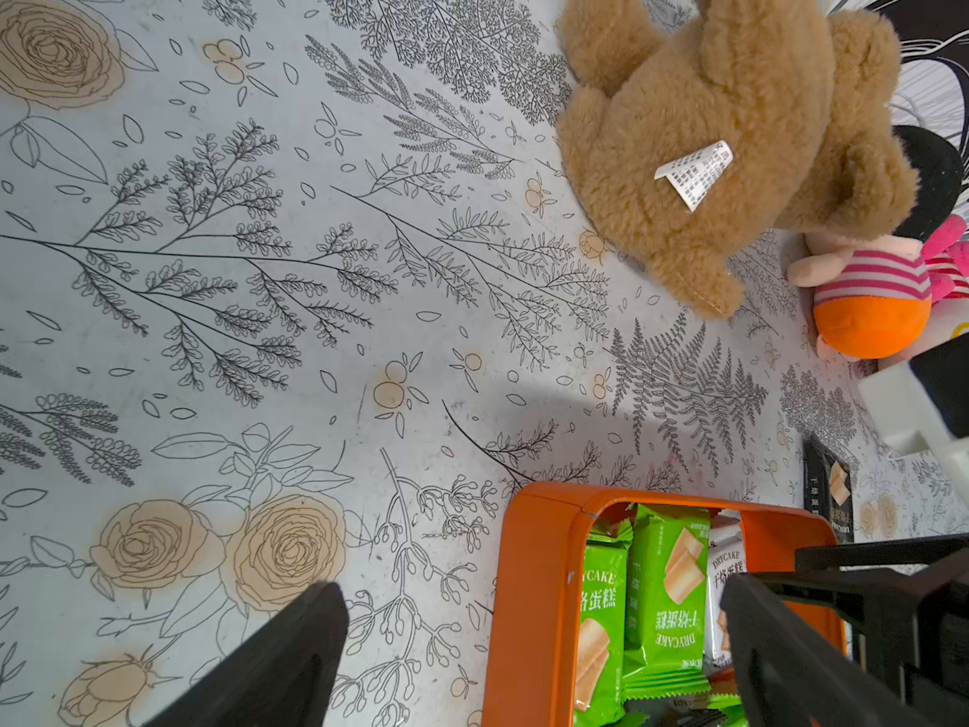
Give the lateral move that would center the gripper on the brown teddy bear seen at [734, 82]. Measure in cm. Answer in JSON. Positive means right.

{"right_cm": 8.8}

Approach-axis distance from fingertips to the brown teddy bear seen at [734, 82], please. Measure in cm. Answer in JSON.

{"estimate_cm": 14.1}

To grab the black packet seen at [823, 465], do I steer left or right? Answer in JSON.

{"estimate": "right"}

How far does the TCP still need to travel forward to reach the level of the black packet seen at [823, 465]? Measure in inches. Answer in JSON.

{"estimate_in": 7.5}

